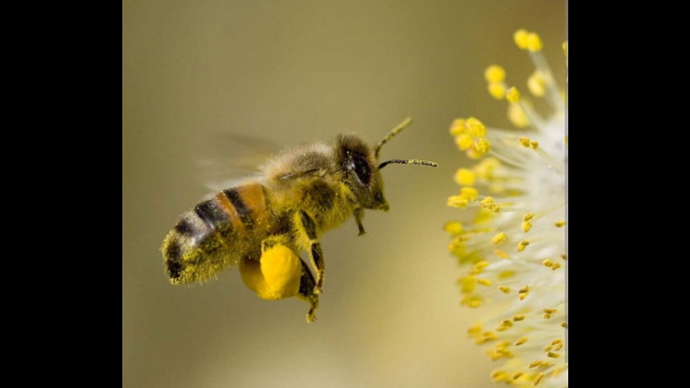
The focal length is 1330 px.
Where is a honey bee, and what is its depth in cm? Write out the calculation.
Pixel: (281, 220)
Edges: (170, 279), (409, 122)
Apparent size = √((409 − 170)² + (279 − 122)²) = 286 px
Physical size ≈ 1.5 cm
Depth = focal length × physical size ÷ apparent size = 1330 × 1.5 ÷ 286 = 7.0 cm
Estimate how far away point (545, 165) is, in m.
0.08
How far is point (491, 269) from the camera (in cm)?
8.3
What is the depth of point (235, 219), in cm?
6.8
